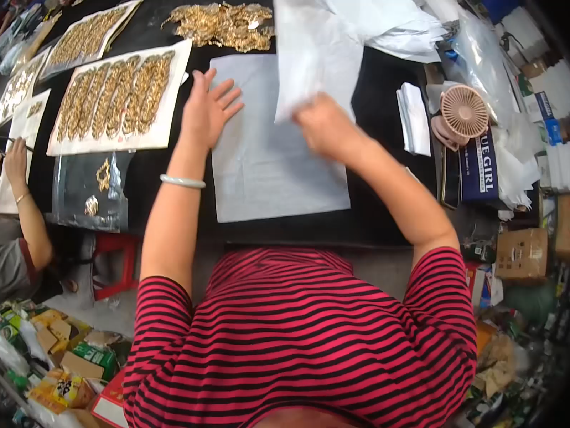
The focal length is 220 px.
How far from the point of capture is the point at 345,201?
41.4 centimetres

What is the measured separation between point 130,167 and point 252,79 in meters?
0.307

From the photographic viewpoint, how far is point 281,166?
394 mm

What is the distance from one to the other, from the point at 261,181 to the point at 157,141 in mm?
219

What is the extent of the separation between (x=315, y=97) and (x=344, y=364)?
0.997 ft

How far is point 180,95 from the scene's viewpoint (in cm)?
35.2

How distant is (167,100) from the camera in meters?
0.347

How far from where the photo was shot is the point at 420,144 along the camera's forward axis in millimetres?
425

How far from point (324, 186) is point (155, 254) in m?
0.311

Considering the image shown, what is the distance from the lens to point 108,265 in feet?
2.994

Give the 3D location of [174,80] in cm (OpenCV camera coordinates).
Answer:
(-22.1, -27.6, 34.8)

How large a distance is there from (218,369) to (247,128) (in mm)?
380

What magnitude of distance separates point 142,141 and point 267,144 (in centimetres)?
25.0

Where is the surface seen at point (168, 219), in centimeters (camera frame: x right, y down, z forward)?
(-16.6, 0.8, 28.1)

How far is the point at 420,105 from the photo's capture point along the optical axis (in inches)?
15.91

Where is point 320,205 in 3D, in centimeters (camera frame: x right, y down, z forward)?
(6.7, -1.6, 40.6)

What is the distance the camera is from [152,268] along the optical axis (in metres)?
0.271

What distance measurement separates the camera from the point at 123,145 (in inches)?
13.45
